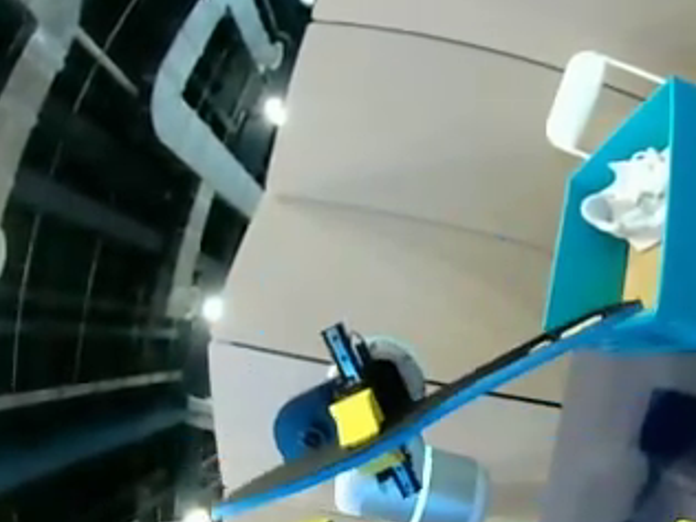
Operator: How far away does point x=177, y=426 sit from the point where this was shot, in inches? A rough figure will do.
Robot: I'd say 238in.
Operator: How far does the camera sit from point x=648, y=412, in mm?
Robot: Approximately 528mm.
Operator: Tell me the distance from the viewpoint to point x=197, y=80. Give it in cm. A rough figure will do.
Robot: The camera is 510cm from point x=197, y=80.
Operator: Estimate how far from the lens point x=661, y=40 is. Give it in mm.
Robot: That's 1604mm.
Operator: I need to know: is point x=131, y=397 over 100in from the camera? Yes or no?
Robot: yes
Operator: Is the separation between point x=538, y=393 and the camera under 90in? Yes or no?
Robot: yes
